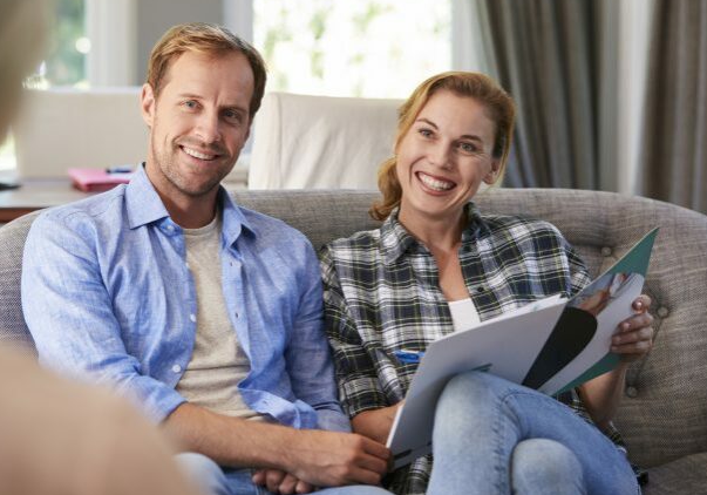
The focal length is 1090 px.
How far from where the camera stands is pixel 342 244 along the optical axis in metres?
2.06

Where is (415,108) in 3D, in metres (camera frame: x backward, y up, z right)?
(-2.16, 0.27, 0.12)

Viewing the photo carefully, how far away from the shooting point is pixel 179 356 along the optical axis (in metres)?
1.78

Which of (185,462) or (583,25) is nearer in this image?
(185,462)

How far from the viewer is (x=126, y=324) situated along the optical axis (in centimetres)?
177

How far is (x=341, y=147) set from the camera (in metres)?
3.09

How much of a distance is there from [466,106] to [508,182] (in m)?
2.62

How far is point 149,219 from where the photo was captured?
1.84m

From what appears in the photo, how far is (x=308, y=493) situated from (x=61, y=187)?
207 cm

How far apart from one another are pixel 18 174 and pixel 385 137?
1.29 meters

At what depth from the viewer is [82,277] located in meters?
1.72

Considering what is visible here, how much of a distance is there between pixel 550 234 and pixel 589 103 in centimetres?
289

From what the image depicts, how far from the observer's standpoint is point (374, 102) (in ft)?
10.3

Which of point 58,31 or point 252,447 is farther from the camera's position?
point 252,447

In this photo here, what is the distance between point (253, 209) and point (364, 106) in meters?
1.04

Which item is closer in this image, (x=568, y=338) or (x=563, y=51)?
(x=568, y=338)

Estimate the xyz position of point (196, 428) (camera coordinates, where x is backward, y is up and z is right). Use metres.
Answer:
(-1.65, -0.27, -0.24)

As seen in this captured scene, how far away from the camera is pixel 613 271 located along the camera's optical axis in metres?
1.70

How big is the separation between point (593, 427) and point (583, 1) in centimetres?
344

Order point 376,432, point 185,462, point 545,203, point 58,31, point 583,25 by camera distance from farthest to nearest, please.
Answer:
1. point 583,25
2. point 545,203
3. point 376,432
4. point 185,462
5. point 58,31

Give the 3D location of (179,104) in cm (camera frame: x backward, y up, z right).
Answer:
(-194, 25, -31)

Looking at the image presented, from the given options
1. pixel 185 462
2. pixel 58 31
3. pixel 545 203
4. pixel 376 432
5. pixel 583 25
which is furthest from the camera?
pixel 583 25

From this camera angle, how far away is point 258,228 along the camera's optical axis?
199cm
